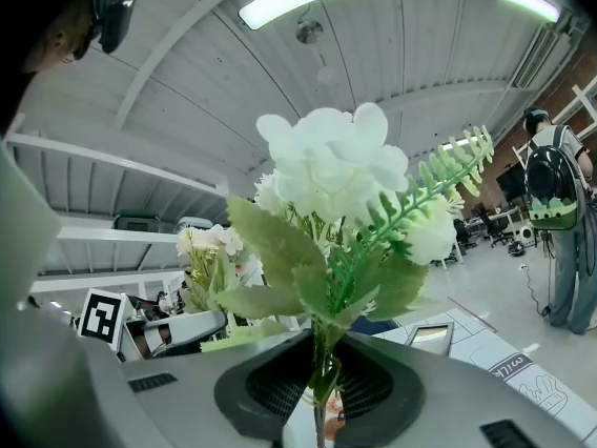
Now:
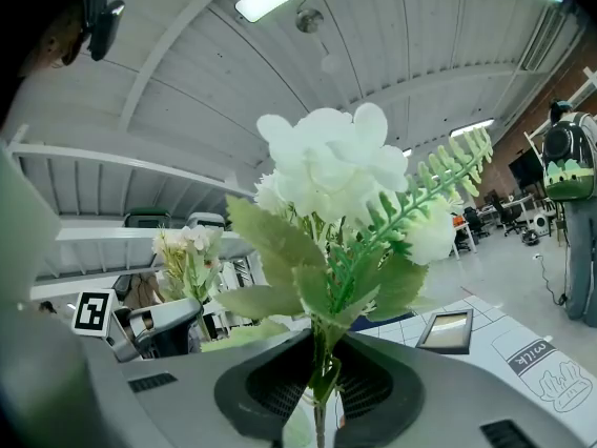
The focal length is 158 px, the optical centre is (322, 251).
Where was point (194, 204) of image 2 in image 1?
[184, 208]
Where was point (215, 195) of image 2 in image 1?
[206, 200]
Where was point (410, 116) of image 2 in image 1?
[401, 129]
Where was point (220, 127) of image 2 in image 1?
[214, 132]
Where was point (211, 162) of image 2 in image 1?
[204, 166]
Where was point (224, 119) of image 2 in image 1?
[219, 124]
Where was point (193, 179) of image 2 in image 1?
[185, 183]
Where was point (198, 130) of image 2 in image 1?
[192, 134]
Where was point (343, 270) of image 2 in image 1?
moved
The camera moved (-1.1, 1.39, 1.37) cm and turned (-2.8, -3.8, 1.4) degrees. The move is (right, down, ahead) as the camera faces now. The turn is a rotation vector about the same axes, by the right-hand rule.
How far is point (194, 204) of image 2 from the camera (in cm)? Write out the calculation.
Same point in image 1: (184, 208)
Lens distortion: too large to triangulate
Depth ≈ 111.9 cm
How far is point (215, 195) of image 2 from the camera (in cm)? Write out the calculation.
Same point in image 1: (206, 200)
Lens distortion: too large to triangulate
Depth ≈ 112.7 cm
